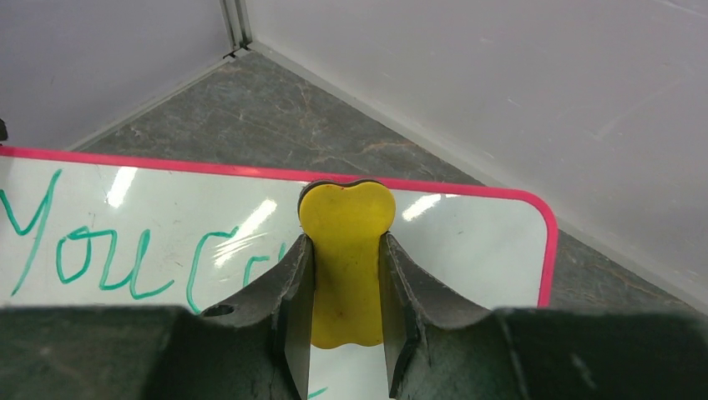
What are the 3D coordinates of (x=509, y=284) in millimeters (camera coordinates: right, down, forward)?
(91, 48, 207)

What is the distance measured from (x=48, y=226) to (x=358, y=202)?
19.0 centimetres

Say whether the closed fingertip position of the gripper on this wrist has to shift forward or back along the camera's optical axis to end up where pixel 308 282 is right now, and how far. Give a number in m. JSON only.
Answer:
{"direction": "back", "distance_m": 0.041}

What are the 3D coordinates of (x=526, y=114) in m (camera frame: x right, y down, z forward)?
(0.195, -0.097, 0.401)

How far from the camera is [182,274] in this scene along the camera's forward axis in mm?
207

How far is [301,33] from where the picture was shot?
0.56 m

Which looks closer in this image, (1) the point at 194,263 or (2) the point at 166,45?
(1) the point at 194,263

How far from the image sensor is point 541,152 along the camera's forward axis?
41.8 cm

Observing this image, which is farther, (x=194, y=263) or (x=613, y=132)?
(x=613, y=132)

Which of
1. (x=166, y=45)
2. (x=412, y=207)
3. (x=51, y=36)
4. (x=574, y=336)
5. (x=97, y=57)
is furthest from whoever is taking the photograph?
(x=166, y=45)

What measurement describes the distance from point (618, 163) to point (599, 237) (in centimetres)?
10.0

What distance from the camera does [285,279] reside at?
0.311ft

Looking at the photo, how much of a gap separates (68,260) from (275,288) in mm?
187

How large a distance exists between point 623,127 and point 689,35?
89 millimetres

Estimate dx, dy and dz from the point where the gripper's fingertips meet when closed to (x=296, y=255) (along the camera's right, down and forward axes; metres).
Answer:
(-0.016, 0.001, -0.034)

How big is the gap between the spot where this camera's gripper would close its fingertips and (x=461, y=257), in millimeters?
86

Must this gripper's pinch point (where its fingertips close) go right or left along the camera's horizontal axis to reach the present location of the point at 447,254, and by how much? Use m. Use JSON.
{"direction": "right", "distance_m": 0.056}

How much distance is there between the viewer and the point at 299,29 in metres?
0.55

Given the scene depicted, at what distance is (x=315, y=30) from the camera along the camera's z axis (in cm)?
53.2

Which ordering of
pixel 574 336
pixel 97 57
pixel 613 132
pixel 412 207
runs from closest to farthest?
pixel 574 336 < pixel 412 207 < pixel 613 132 < pixel 97 57

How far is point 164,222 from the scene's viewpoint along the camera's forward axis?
0.20m

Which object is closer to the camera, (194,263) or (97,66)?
(194,263)

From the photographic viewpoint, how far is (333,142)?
492mm

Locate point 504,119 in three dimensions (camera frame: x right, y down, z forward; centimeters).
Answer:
(17.9, -9.6, 42.3)

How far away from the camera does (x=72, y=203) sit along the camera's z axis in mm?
204

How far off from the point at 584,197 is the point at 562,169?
0.143 feet

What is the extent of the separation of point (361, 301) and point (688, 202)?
389 mm
